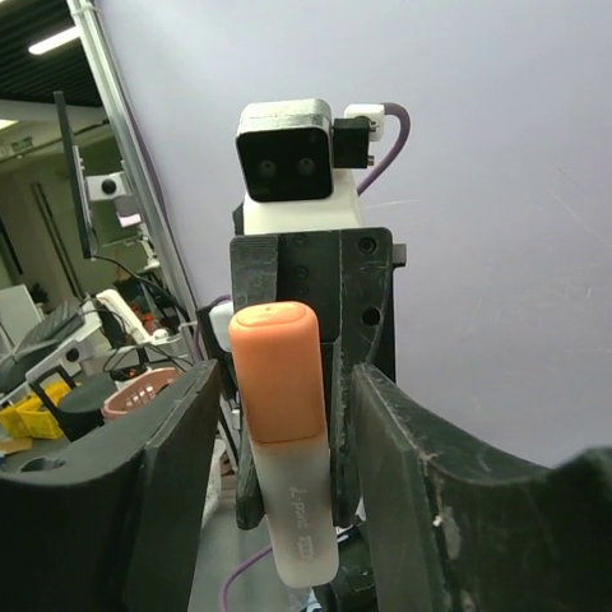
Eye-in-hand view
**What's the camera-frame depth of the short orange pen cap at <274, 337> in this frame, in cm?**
13.2 centimeters.

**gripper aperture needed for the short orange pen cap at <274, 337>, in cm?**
2.3 centimeters.

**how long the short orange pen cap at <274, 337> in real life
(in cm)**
4.1 centimeters.

